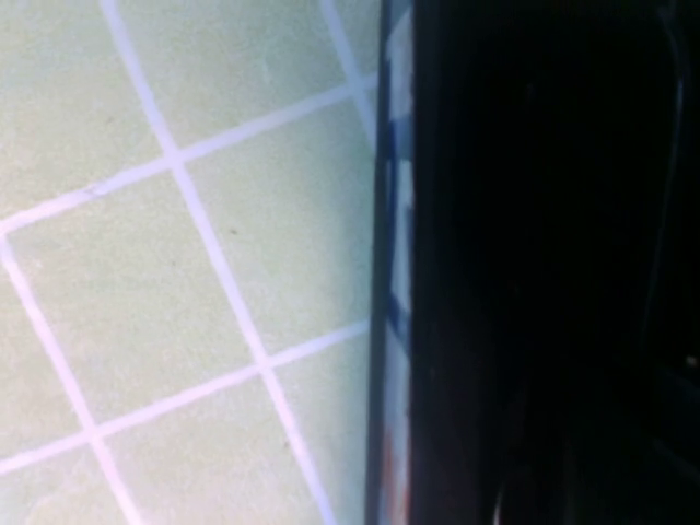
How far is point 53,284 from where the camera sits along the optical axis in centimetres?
14.1

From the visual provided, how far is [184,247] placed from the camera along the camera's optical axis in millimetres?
141

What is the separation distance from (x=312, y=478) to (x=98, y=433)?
48 millimetres

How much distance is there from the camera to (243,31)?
13.4cm

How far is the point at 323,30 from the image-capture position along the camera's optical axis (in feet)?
0.441

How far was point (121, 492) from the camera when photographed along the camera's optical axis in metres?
0.150

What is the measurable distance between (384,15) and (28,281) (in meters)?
0.092

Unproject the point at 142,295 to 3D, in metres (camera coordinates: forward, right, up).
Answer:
(0.142, -0.044, -0.004)

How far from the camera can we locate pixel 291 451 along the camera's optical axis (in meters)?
0.150

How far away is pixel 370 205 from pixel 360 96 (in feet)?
0.073

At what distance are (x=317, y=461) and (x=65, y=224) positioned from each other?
0.075 m

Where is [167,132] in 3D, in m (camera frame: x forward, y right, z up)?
(0.136, -0.037, 0.029)

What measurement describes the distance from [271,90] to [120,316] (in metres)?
0.058

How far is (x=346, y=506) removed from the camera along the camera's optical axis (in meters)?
0.155

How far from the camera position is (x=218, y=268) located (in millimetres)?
142

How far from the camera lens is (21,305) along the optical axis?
14.1 centimetres

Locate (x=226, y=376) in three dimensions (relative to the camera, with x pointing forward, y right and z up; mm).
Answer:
(146, -27, -22)

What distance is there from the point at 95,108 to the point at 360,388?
3.18 inches
